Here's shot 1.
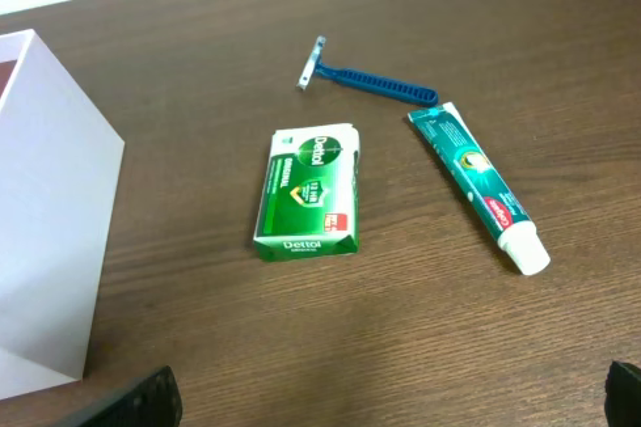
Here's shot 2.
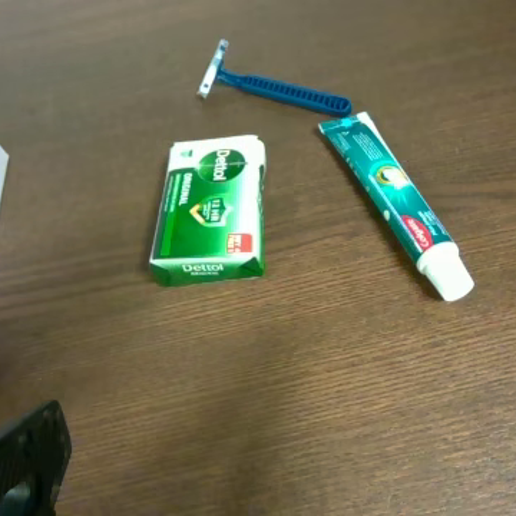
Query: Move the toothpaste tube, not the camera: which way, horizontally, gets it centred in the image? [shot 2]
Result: Left.
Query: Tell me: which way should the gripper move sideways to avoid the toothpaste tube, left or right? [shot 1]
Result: Left.
